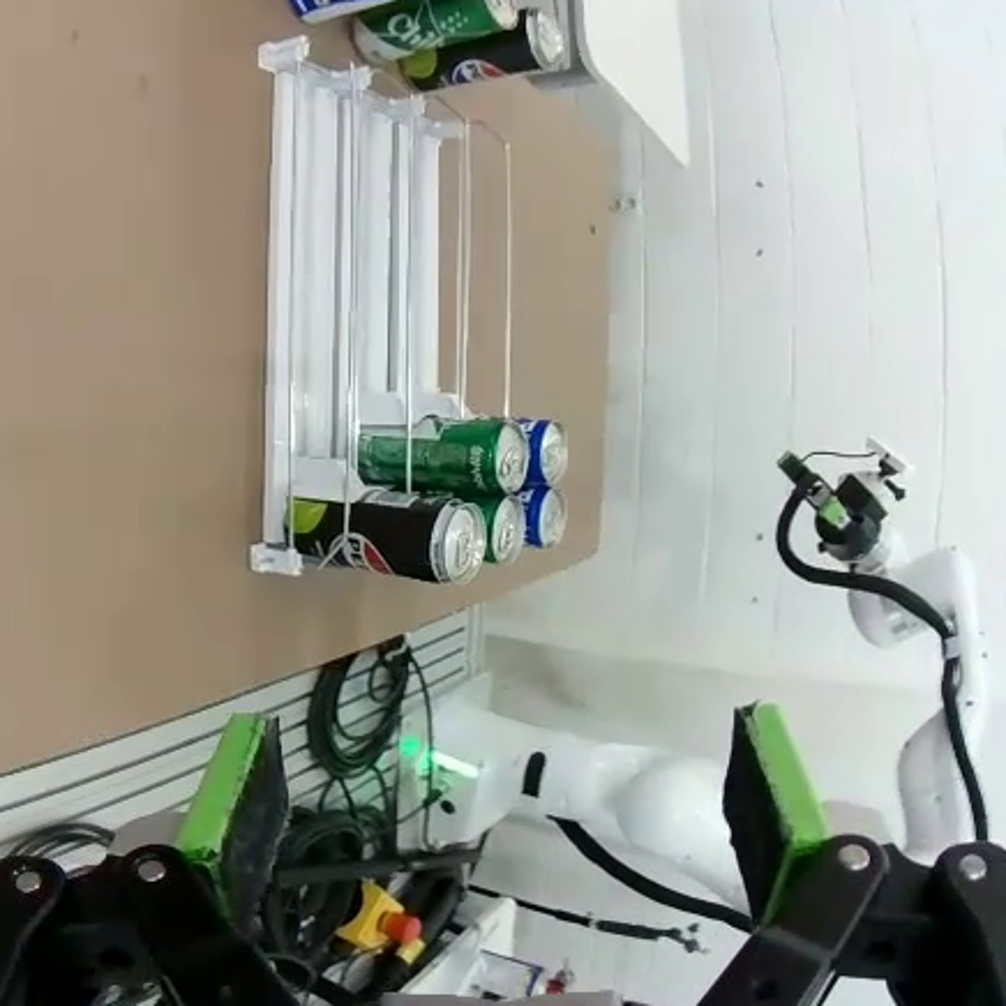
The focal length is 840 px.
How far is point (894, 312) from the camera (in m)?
1.638
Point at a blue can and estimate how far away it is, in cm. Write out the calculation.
Location: (545, 506)
Endpoints: (542, 487), (546, 545)
Size in the image = √((546 - 542)² + (545 - 487)²) = 58 px
Real size ≈ 4.8 cm
Depth = focal length · real size / size in the image = 840 · 4.8 / 58 = 69.5 cm
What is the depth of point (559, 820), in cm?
100.3
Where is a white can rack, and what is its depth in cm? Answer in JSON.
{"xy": [354, 153], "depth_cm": 63.3}
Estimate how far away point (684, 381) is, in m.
1.999
